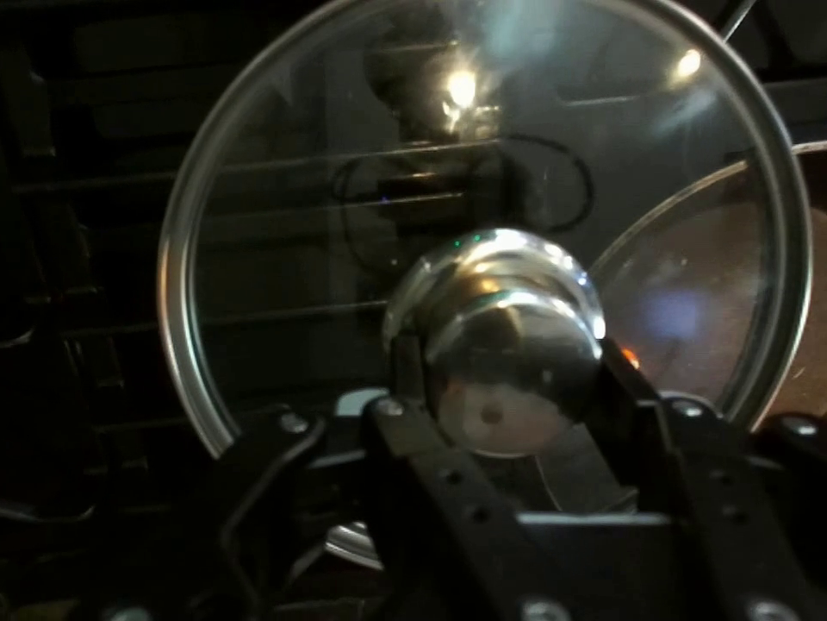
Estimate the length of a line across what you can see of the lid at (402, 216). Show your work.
Actual size ≈ 18.2 cm
Opposite edges: (162, 240), (799, 178)
Size in pixels = √((799 - 162)² + (240 - 178)²) = 640 px
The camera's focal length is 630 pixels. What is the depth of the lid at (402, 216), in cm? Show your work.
Depth = focal length × actual size / size in pixels = 630 × 18.2 / 640 = 17.9 cm
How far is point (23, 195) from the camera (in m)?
0.28
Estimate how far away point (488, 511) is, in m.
0.09
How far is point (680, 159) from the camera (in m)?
0.19
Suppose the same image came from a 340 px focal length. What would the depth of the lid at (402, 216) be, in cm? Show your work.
Depth = focal length × actual size / size in pixels = 340 × 18.2 / 640 = 9.7 cm
